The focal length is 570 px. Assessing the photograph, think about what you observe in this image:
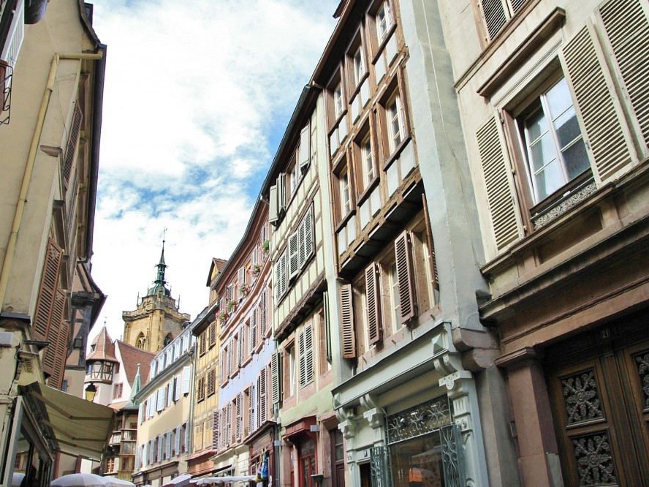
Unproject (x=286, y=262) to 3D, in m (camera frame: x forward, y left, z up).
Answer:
(17.77, 1.18, -0.60)

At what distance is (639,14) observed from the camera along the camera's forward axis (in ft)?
19.2

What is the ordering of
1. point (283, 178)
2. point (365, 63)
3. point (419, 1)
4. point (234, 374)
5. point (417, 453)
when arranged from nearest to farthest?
point (417, 453) → point (419, 1) → point (365, 63) → point (283, 178) → point (234, 374)

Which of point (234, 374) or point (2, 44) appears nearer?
point (2, 44)

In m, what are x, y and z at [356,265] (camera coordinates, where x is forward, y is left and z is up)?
(11.54, -0.64, -0.43)

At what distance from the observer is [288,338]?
1660cm

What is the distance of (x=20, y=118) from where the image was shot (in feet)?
33.3

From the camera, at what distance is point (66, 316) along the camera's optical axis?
44.7ft

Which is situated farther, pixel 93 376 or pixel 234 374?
pixel 93 376

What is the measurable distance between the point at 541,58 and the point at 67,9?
9307 mm

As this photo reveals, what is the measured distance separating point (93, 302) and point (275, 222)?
6.39 metres

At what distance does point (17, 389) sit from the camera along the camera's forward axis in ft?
28.5

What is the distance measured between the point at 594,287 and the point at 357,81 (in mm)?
8640

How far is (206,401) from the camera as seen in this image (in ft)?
96.7

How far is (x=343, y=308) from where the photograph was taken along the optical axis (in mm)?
11784

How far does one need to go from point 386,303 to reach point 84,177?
31.0 feet

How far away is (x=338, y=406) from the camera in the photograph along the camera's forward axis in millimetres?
11138

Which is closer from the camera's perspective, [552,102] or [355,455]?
[552,102]

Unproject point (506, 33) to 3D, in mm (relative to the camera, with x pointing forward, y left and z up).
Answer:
(8029, -2551, 2950)

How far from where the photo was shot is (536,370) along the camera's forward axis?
6.75 metres

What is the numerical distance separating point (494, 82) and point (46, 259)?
8.11 m

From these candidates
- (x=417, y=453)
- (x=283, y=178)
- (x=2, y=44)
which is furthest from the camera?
(x=283, y=178)

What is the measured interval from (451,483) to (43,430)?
32.0 ft
